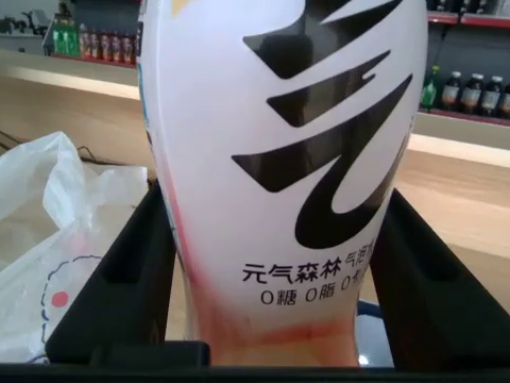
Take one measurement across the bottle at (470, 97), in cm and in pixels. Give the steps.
Actual span ~ 17.6 cm
Edges: (467, 113), (476, 74)
Apparent span = sqrt((476 - 467)**2 + (113 - 74)**2) = 40 px
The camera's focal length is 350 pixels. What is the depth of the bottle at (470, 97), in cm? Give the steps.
Distance = focal length * actual span / apparent span = 350 * 17.6 / 40 = 154.0 cm
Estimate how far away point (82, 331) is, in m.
0.067
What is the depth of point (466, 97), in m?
1.560
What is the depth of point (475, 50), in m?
1.650
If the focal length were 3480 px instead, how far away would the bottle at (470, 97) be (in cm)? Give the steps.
Distance = focal length * actual span / apparent span = 3480 * 17.6 / 40 = 1531.2 cm
